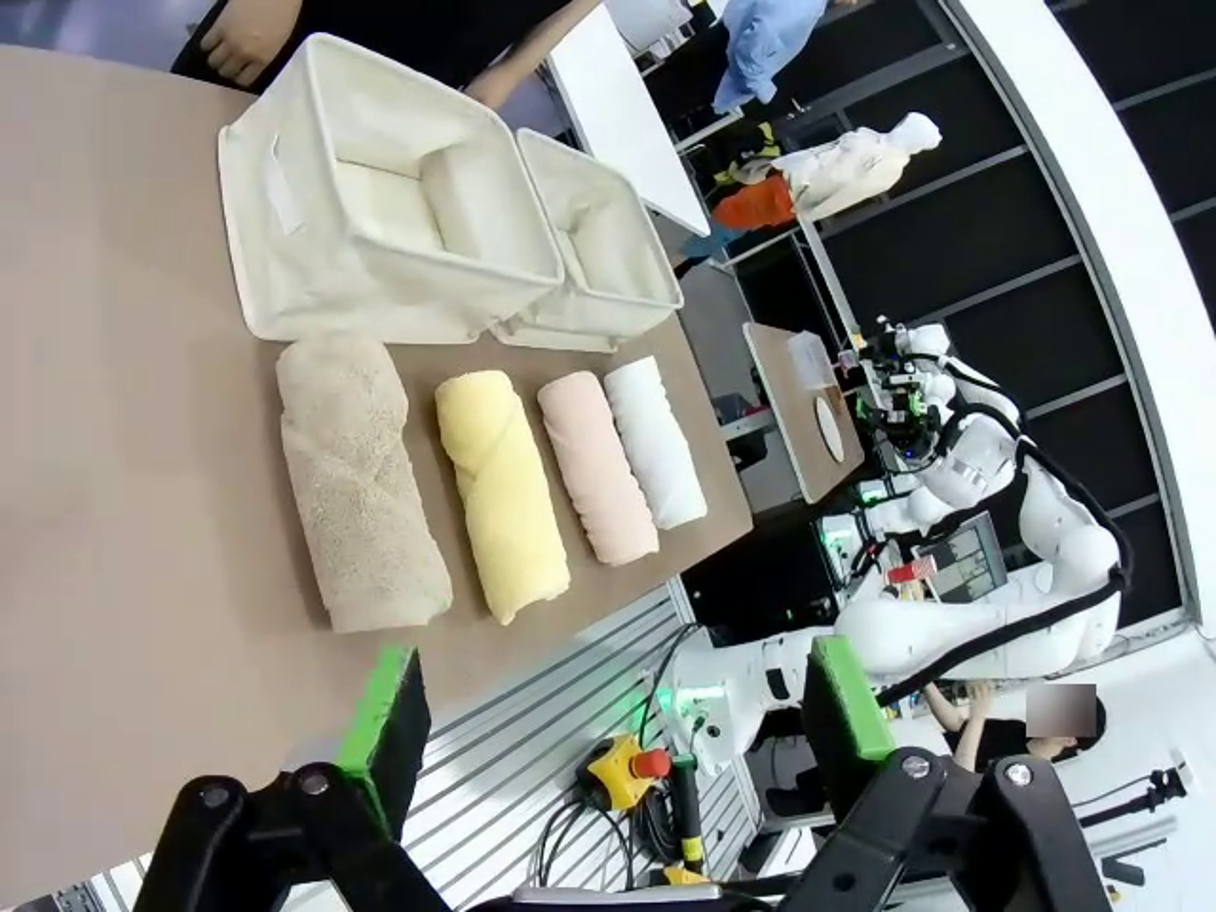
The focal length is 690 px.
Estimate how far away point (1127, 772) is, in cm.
237.2
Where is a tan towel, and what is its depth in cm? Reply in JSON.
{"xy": [377, 561], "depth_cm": 42.2}
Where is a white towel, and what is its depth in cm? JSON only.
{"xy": [656, 447], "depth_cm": 86.8}
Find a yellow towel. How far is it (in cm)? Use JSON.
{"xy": [483, 426], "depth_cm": 58.6}
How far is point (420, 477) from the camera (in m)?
0.586
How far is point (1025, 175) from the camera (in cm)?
358.8
